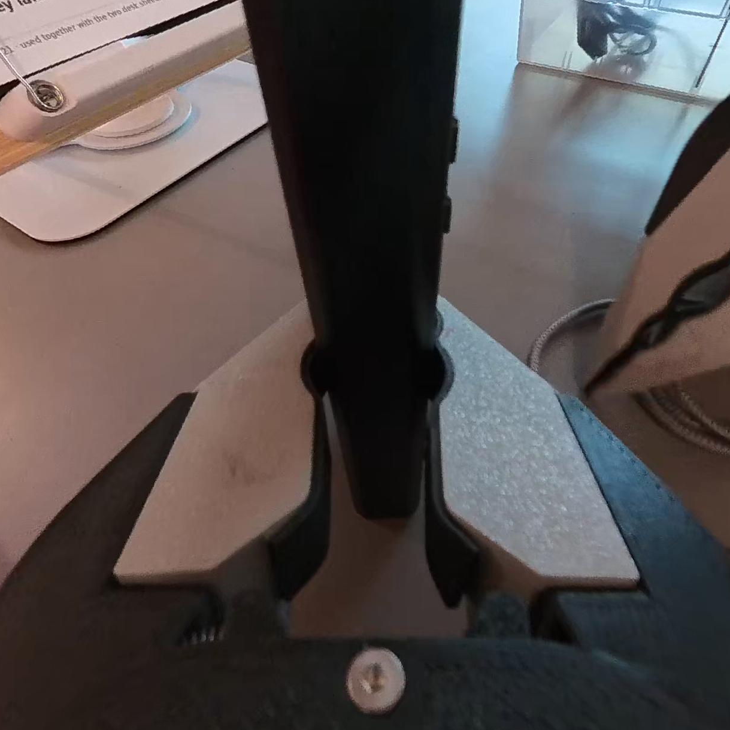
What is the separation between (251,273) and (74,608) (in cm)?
21.0

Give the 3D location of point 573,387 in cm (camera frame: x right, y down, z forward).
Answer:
(9.0, 0.8, 20.3)

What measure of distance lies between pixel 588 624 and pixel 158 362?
209 millimetres

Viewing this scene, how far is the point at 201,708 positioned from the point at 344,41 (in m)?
0.069

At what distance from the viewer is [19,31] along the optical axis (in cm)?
18.8

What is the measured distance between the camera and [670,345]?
0.171 meters

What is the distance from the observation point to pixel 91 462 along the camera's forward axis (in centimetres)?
19.9

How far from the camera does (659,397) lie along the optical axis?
196 millimetres

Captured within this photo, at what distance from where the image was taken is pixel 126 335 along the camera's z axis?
236 mm

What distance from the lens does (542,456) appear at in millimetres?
81

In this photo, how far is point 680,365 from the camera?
171 millimetres

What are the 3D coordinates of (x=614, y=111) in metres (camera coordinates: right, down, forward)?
(0.177, -0.181, 0.326)

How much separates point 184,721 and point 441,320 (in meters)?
0.088

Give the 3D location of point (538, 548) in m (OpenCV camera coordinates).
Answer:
(0.024, 0.025, 0.067)

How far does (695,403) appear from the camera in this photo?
0.194 metres

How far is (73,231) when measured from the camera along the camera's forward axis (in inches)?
11.00
